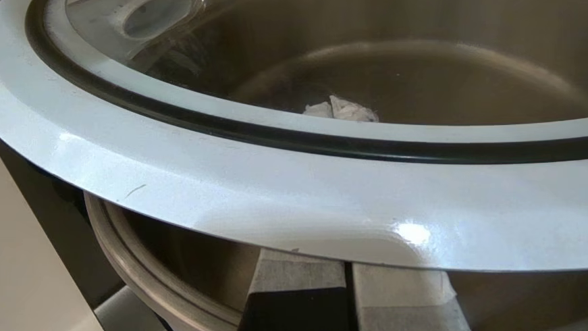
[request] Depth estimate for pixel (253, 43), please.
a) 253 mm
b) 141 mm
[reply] a)
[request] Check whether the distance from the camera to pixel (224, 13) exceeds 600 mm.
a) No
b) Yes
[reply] a)
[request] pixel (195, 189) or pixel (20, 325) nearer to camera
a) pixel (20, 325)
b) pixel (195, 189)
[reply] b)
